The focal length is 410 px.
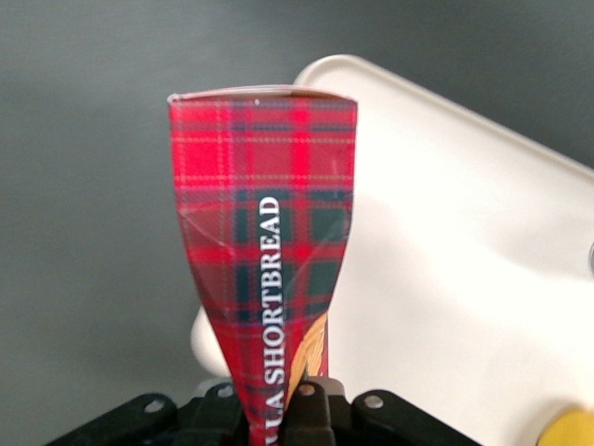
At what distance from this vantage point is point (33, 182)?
0.315 m

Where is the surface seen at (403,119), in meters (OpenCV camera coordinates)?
(0.083, -0.080, 0.317)

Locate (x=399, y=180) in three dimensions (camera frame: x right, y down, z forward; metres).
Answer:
(0.081, -0.033, 0.324)

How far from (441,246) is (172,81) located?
0.246 metres

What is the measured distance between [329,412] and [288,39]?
0.887 feet

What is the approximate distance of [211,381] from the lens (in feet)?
1.133

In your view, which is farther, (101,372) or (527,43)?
(101,372)

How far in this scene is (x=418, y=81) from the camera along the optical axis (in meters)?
0.313

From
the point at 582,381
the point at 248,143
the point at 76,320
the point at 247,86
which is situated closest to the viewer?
the point at 248,143

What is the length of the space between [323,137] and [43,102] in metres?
0.295

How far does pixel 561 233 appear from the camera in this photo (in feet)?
1.107

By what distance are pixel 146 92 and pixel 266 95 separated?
0.249m

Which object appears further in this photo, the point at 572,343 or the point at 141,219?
the point at 572,343

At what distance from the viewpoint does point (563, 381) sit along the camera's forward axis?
0.358 metres

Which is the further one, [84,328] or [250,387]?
[84,328]

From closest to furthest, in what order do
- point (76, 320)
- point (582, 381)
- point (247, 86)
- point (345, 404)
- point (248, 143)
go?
point (248, 143), point (345, 404), point (247, 86), point (76, 320), point (582, 381)

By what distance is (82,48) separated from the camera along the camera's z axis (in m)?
0.300

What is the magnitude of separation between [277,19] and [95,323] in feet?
0.913

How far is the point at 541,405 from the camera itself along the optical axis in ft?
1.177

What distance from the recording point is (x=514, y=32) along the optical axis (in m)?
0.310

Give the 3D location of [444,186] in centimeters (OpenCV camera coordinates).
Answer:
(11.8, -2.9, 32.6)

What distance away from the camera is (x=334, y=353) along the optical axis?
13.46 inches

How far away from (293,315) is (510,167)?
0.963 feet
